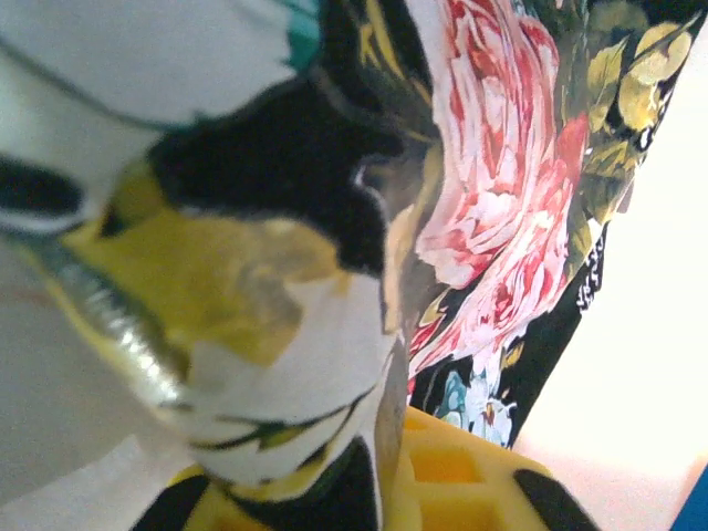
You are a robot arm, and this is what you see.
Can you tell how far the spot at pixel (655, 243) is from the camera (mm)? Roughly 252 mm.
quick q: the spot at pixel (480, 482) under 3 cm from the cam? No.
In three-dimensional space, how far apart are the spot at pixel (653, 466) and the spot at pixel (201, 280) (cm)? Roughly 40.0 cm.
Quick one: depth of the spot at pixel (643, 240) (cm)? Roughly 25.5 cm.
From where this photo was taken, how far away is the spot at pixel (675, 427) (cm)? Roughly 30.0 cm.
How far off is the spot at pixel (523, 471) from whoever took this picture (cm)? Roughly 6.3 cm.
